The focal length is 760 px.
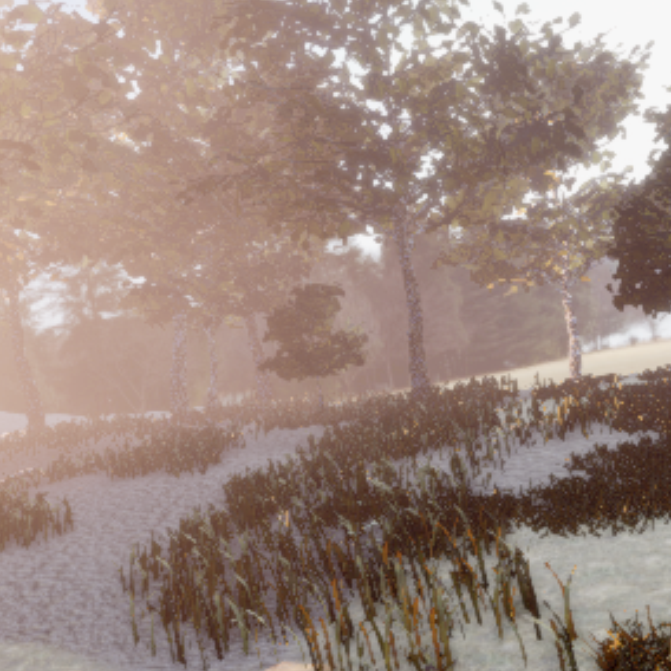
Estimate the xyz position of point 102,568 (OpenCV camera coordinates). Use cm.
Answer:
(-614, 612, 1978)

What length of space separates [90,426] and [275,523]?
4150cm

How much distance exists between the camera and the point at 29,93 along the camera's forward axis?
38928 millimetres

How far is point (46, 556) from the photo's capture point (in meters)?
21.4

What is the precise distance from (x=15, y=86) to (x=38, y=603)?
27.3m

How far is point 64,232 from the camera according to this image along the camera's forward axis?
167ft

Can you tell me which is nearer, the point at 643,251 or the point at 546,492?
the point at 546,492

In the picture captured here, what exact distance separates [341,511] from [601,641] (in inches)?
390

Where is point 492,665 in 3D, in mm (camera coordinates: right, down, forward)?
(1954, 4116, 9479)

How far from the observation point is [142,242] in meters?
51.5

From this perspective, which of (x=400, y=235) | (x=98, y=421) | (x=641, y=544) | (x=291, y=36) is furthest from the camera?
(x=98, y=421)

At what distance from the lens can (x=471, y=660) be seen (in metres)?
9.74

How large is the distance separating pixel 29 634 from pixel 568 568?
35.2 feet

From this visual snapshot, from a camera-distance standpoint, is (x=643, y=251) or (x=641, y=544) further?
(x=643, y=251)

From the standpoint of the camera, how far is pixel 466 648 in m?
10.1

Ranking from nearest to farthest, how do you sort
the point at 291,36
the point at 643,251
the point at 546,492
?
the point at 546,492, the point at 643,251, the point at 291,36

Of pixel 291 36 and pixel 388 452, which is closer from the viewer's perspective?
pixel 388 452

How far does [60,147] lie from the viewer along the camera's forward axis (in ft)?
123

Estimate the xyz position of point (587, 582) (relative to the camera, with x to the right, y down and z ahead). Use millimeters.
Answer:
(3850, 3787, 11667)

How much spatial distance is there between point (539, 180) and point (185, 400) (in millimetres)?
29804

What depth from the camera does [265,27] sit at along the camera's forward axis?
37102 millimetres

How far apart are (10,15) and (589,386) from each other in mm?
31864

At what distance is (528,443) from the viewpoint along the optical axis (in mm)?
23414
